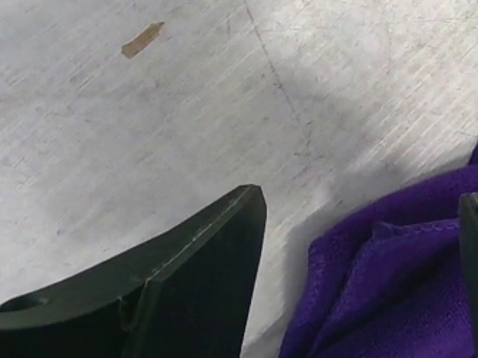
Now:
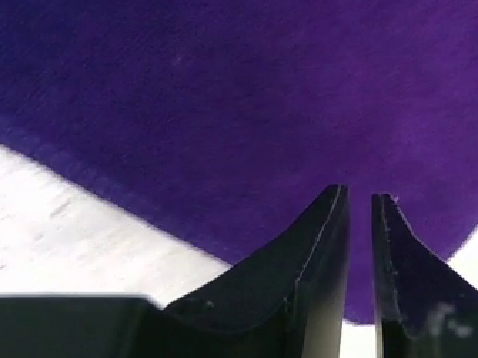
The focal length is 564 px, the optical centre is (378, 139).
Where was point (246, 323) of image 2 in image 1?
on the gripper
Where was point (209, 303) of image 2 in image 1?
on the gripper
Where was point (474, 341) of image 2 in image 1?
on the gripper
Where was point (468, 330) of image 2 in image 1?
on the gripper
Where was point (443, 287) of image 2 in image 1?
on the gripper
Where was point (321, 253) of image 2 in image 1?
on the gripper
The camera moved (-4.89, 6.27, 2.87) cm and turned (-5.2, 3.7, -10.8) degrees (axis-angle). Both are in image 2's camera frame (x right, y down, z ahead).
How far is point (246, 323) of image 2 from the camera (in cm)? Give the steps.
Same point in image 1: it moves with the camera, so can't triangulate
Estimated depth ~ 6.5 cm
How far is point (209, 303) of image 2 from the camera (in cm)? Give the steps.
Same point in image 1: it moves with the camera, so can't triangulate
Estimated depth ~ 7.5 cm
